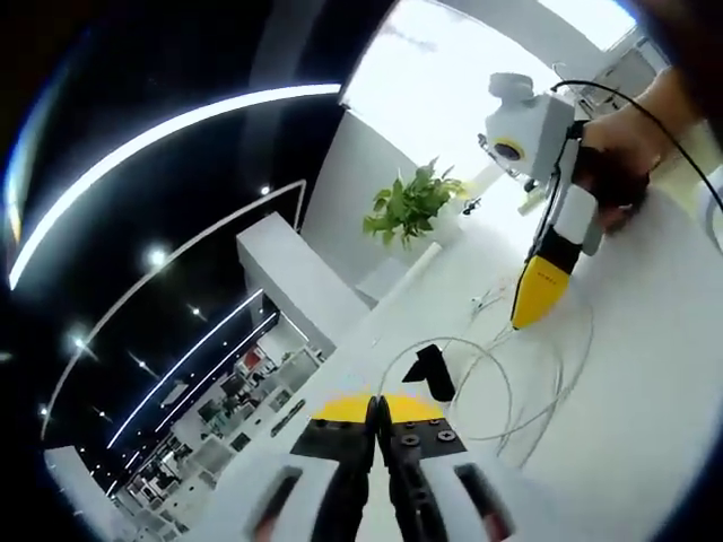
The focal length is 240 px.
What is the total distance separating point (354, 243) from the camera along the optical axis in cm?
360.1

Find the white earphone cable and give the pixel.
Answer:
(503, 390)

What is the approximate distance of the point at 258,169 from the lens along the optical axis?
7.877ft

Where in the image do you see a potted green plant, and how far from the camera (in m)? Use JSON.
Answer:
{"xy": [414, 203], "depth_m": 0.837}

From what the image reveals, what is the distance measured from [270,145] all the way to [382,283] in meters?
2.148

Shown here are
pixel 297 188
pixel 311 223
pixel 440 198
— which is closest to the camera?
pixel 440 198

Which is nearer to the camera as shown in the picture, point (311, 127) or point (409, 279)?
point (409, 279)

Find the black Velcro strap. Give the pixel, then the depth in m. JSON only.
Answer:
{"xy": [433, 370], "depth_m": 0.189}

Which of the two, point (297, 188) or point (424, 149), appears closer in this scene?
point (424, 149)

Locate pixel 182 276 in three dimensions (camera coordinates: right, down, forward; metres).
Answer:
(-2.715, -0.149, 2.583)

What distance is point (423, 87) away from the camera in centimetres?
166.2

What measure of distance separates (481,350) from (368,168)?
2.848 meters

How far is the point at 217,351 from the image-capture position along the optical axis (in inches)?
182.70

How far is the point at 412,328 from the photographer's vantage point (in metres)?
0.425

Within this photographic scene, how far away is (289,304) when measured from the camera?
284.0 centimetres

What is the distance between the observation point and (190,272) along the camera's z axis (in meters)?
2.694

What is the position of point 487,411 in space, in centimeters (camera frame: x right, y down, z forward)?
(7.3, 8.1, 12.6)

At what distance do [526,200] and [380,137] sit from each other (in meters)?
2.390

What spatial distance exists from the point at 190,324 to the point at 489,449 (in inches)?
190.42

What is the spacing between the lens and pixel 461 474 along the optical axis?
0.160 feet

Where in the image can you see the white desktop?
(643, 373)
